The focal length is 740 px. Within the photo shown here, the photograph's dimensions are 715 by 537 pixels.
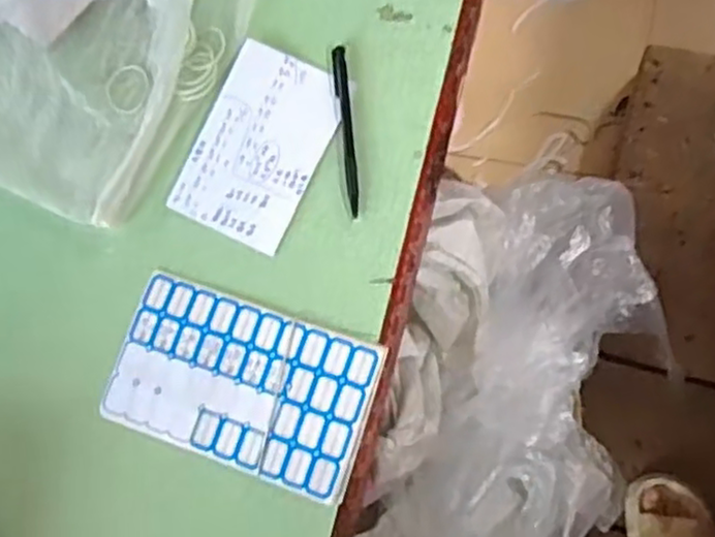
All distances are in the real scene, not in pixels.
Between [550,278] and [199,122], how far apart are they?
393 mm

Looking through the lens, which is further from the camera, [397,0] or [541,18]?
[541,18]

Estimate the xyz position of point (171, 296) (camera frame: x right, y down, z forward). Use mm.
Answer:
(-149, 23, 589)

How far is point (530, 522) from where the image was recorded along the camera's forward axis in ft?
2.336

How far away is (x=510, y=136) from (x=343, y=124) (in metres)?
0.779

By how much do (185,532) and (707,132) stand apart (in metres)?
0.960

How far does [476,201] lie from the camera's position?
2.308 ft

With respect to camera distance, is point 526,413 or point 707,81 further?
point 707,81

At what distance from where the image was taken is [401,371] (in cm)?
63.9

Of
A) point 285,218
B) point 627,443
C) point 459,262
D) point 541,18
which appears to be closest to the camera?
point 285,218

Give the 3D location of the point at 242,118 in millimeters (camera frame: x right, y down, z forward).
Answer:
(-94, -122, 600)

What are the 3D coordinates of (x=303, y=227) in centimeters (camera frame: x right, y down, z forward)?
(-4.3, -3.2, 58.2)

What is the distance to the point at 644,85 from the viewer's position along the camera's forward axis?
1168mm

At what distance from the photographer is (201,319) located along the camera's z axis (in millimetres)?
580

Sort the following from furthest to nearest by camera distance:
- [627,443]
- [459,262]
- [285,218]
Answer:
[627,443]
[459,262]
[285,218]

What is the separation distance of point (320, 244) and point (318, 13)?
0.190 meters

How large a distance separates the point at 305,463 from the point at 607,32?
1.017m

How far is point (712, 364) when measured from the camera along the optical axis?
112.1 cm

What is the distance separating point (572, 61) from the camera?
1.274m

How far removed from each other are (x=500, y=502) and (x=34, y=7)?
637 mm

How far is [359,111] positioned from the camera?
586 millimetres

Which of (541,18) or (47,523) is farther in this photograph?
(541,18)

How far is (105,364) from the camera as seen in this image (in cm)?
59.8
